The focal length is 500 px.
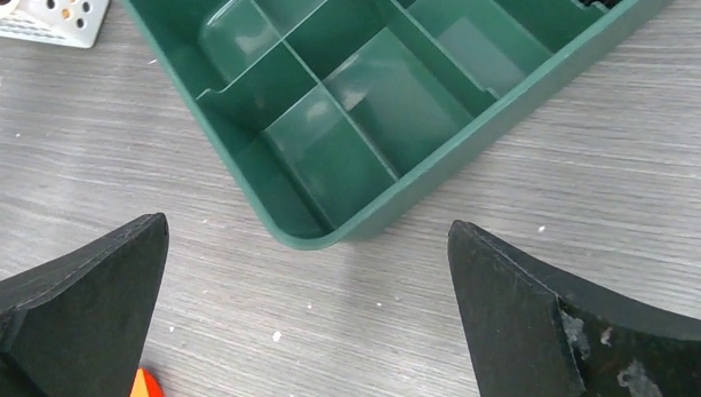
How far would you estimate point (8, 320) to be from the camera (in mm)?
72

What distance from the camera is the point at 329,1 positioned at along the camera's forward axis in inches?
11.07

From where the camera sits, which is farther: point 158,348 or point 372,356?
point 158,348

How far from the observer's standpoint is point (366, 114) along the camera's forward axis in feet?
1.08

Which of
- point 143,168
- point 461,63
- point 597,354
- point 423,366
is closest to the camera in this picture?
point 597,354

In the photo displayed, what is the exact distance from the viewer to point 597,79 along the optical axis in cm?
29.4

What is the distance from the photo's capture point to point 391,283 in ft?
1.00

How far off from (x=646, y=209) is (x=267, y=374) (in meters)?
0.24

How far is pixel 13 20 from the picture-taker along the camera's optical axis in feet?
1.18

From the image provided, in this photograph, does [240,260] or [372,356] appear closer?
[372,356]

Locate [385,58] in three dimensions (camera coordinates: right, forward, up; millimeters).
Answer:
(23, 331, 94)

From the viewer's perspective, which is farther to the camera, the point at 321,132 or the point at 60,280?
the point at 321,132

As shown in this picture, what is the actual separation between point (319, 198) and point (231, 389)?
0.14 meters

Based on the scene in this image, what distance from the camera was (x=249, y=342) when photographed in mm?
324

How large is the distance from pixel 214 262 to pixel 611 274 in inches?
9.56

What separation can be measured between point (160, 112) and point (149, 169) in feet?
0.15

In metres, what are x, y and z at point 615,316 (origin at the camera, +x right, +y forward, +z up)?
(0.041, 0.081, -0.018)

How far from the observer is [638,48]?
0.29 m

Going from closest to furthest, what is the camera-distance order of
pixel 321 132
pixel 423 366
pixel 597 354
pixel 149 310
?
1. pixel 597 354
2. pixel 149 310
3. pixel 423 366
4. pixel 321 132

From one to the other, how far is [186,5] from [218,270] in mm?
196

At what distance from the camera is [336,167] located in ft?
1.07

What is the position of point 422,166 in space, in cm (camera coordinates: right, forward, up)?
(3.2, 22.6, 1.5)

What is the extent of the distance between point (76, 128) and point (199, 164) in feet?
0.43
